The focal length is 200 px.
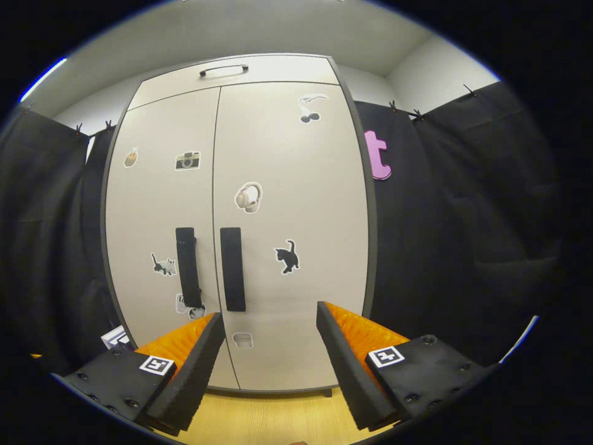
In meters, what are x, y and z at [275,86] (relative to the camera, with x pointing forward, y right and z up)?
(0.321, -0.029, 0.323)

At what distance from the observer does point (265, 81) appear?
321 millimetres

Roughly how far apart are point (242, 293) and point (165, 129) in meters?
0.391

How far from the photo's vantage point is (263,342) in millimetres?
312

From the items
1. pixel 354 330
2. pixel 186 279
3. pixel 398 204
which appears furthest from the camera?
pixel 398 204

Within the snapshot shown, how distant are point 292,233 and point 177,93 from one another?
450 mm

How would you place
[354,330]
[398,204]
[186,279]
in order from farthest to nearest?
1. [398,204]
2. [186,279]
3. [354,330]

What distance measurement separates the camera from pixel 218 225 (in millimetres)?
305

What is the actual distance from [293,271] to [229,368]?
304mm

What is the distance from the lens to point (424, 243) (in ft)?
2.899

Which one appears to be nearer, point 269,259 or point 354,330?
point 354,330

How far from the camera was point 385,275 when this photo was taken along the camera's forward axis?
2.844 feet

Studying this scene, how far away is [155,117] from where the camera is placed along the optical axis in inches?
11.70

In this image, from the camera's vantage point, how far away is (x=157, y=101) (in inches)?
11.61

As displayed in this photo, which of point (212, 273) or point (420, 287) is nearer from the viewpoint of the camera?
point (212, 273)

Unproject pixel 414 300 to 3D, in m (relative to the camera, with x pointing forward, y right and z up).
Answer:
(0.875, 0.671, -0.466)

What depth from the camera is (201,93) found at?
310mm

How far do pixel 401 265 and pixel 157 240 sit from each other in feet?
3.264

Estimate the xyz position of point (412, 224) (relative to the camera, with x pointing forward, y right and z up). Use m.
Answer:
(0.880, 0.588, -0.008)

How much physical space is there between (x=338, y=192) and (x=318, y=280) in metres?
0.169

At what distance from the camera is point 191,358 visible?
67 mm

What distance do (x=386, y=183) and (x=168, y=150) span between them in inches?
34.97
